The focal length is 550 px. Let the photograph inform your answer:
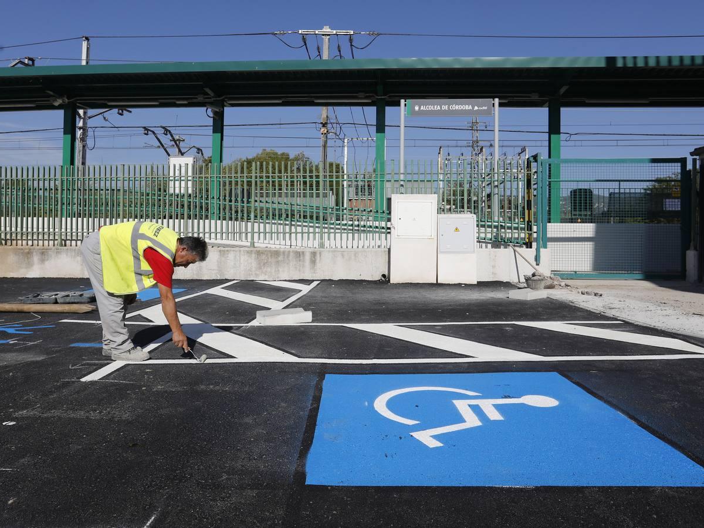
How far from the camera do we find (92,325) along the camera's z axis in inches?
294

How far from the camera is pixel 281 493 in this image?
8.82ft

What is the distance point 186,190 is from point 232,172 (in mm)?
1246

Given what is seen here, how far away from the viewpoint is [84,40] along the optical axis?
1189 inches

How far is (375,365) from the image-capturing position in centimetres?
530

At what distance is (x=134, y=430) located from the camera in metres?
3.52

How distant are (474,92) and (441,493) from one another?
17.1 m

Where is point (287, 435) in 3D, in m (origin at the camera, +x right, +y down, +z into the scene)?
(-0.41, 1.08, 3.46)

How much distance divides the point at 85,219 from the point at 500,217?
35.4 feet

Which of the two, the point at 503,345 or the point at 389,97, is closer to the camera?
the point at 503,345

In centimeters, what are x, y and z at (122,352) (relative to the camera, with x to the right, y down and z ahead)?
(-227, 87, 539)

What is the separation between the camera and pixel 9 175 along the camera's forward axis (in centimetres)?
1472

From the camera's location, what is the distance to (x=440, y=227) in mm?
12578

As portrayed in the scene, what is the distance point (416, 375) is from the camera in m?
4.93

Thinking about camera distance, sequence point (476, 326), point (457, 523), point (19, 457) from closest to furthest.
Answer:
1. point (457, 523)
2. point (19, 457)
3. point (476, 326)

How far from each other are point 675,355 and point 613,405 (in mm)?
2147

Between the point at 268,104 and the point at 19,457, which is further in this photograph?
the point at 268,104

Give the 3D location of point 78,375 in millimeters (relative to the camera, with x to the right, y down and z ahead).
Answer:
(-2454, 997, 4879)

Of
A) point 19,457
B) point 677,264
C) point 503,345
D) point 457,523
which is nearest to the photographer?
point 457,523

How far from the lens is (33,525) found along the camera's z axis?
2.39 meters

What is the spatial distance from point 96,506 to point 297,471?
981mm

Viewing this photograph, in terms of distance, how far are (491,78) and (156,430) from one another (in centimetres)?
1588

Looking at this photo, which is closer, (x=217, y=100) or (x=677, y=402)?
(x=677, y=402)
